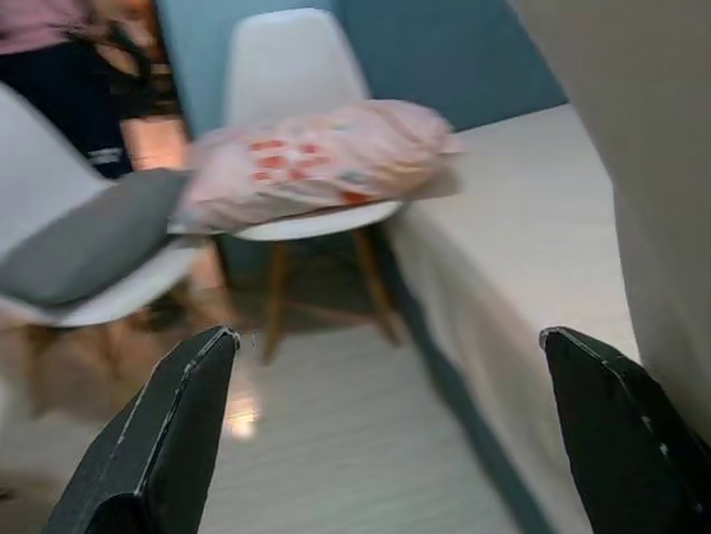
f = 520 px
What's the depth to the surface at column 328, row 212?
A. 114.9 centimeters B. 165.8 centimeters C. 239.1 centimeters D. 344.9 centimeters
A
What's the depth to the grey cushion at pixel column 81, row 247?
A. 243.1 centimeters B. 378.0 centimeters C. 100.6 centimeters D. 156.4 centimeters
C
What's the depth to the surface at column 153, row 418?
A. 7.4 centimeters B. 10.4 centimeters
A
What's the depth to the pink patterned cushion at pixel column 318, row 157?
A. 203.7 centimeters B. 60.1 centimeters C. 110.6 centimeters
C
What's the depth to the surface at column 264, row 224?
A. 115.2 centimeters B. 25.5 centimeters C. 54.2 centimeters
A
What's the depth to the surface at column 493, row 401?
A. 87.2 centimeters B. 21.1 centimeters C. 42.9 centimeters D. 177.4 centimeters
A
